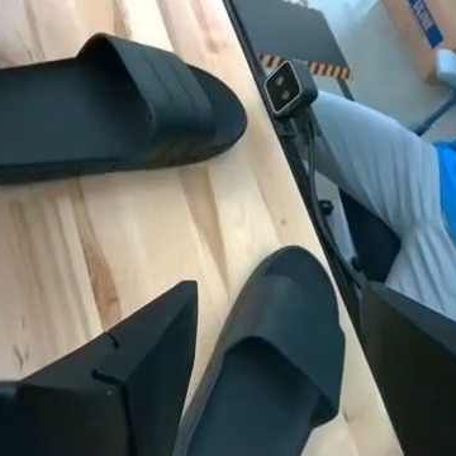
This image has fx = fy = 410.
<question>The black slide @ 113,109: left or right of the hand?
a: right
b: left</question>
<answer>b: left</answer>
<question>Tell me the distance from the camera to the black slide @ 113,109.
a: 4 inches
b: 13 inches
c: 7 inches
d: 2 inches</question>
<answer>b: 13 inches</answer>
